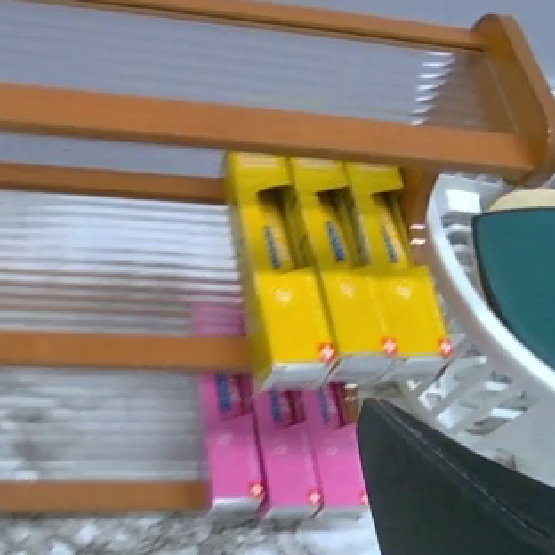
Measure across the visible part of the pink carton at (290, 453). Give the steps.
Actual span ≈ 3.6 cm
Edge pixels: (261, 455), (311, 452)
Span in the image = √((311 − 261)² + (455 − 452)²) = 50 px
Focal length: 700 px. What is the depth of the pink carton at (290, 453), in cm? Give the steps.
Depth = focal length × actual span / span in the image = 700 × 3.6 / 50 = 50.4 cm
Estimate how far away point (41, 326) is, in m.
0.561
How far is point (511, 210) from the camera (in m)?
0.627
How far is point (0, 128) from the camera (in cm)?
28.8
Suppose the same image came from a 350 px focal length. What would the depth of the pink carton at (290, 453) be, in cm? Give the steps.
Depth = focal length × actual span / span in the image = 350 × 3.6 / 50 = 25.2 cm
